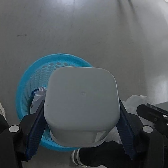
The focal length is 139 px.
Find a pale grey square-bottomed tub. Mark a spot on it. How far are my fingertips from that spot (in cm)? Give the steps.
Where the fingertips would meet: pixel (80, 105), depth: about 13.1 cm
Pale grey square-bottomed tub: pixel (81, 100), depth: about 9.1 cm
Forward = object depth - fingertip depth = 9.1 - 13.1 = -4.0 cm
Right of the fingertips: about 0.1 cm
Down from the fingertips: about -1.4 cm
Straight-line distance = sqrt(forward^2 + right^2 + down^2) = sqrt((-4.0)^2 + 0.1^2 + (-1.4)^2) = 4.2 cm
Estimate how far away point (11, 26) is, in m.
0.612
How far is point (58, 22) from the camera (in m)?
0.736
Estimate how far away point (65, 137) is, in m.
0.095
